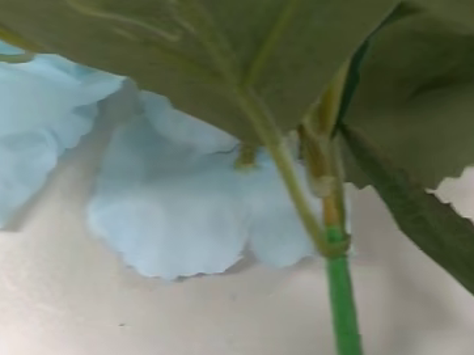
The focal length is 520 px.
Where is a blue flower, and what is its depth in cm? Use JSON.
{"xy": [164, 191], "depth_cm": 11.9}
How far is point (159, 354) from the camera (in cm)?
12.1
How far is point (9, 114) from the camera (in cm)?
11.2
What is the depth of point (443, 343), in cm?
13.4
